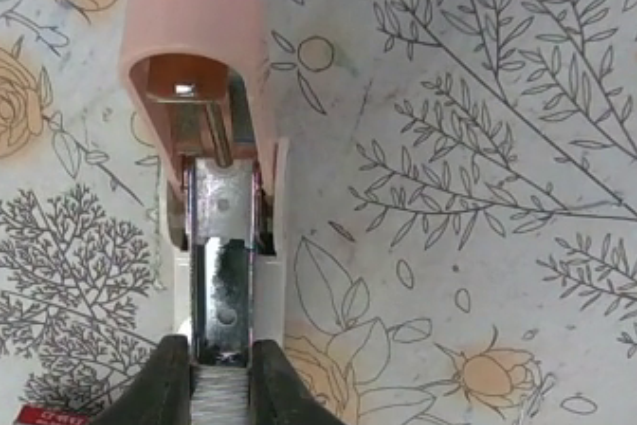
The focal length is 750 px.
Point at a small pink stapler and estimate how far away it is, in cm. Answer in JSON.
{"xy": [194, 46], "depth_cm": 10.7}
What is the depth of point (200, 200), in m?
0.159
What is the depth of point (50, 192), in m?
0.190
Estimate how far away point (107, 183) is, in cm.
18.8
